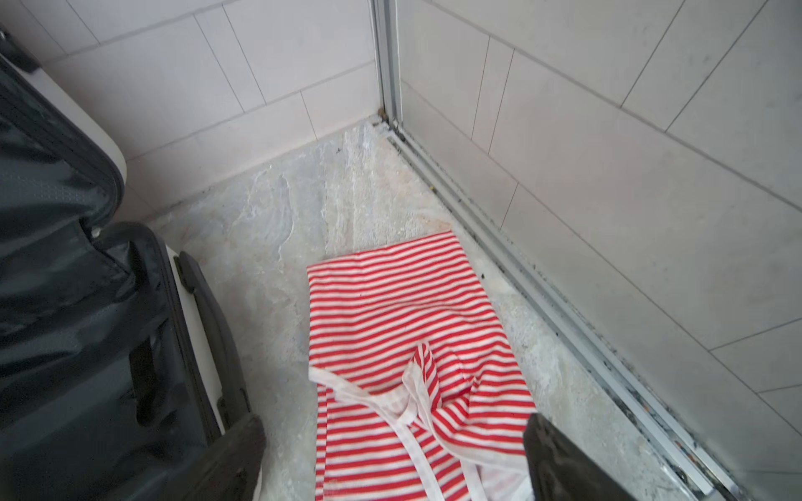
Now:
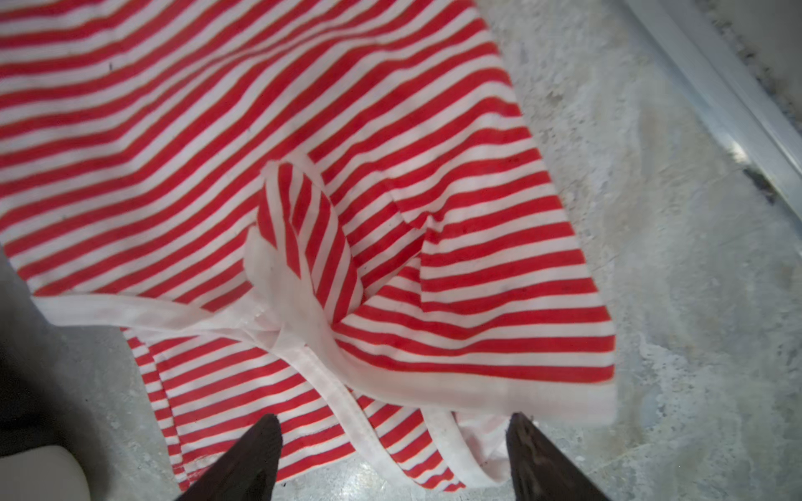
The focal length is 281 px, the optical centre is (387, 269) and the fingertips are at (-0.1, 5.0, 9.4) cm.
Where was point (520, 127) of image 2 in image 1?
[510, 353]
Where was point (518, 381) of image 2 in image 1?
[510, 456]
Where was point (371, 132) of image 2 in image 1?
[453, 341]
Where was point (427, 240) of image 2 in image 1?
[473, 386]
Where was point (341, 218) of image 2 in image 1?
[437, 369]
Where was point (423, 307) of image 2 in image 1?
[470, 414]
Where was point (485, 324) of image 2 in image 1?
[497, 426]
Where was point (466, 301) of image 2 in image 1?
[489, 414]
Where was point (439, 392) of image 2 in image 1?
[474, 454]
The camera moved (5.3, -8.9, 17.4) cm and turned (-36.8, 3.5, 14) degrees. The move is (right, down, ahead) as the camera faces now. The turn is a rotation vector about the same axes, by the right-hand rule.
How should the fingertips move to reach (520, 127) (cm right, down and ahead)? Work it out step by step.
Match in image 1: (510, 353)
Lens distortion: small
Corrected for the turn = (510, 353) rotated by (36.8, -3.5, -14) degrees = (490, 136)
Disparity in x = 490 − 520 = -30 px
Pixels from centre = 490 − 387 = 103 px
Depth = (focal length × move right − pixels from centre × move ahead) ÷ disparity = (281 × 5.3 − 103 × 17.4) ÷ (-30) = (1489.3 − 1792.2) ÷ (-30) = -302.9 ÷ (-30) = 10.1 cm
Right of the camera ≈ 4.8 cm
Down from the camera ≈ -4.7 cm
Offset = (right, down, depth) − fingertips = (4.8, -4.7, 10.1) − (-0.1, 5.0, 9.4) = (4.9, -9.7, 0.7) cm
If I closed now, would that point be between the fingertips? no
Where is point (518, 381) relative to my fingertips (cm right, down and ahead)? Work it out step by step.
Match in image 1: (510, 456)
Lens distortion: small, but non-square pixels can throw off triangulation
Depth by eye ≈ 10.1 cm
Right of the camera ≈ 4.7 cm
Down from the camera ≈ 3.8 cm
Offset = (right, down, depth) − fingertips = (4.7, 3.8, 10.1) − (-0.1, 5.0, 9.4) = (4.8, -1.2, 0.7) cm
If I closed now, would that point be between the fingertips? maybe
